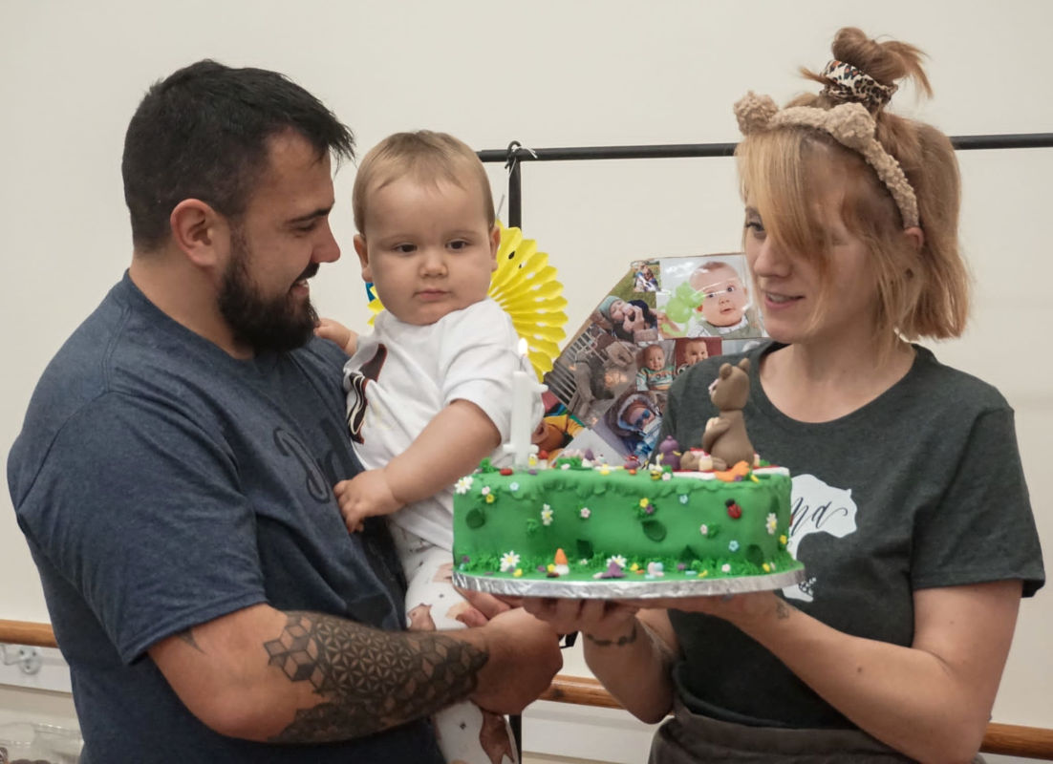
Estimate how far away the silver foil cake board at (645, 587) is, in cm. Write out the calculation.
Edges: (455, 585), (795, 585)
Actual size ≈ 31.9 cm
Size in pixels = 795 - 455 = 340 px
Focal length ≈ 1160 px
Distance = focal length * actual size / size in pixels = 1160 * 31.9 / 340 = 108.8 cm
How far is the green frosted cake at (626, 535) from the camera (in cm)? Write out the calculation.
Edges: (453, 526), (789, 526)
Actual size ≈ 33.6 cm
Size in pixels = 789 - 453 = 336 px
Distance = focal length * actual size / size in pixels = 1160 * 33.6 / 336 = 116.0 cm
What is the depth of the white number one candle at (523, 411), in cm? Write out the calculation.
Edges: (527, 343), (512, 464)
Actual size ≈ 12.6 cm
Size in pixels = sqrt((527 - 512)^2 + (464 - 343)^2) = 122 px
Distance = focal length * actual size / size in pixels = 1160 * 12.6 / 122 = 119.8 cm
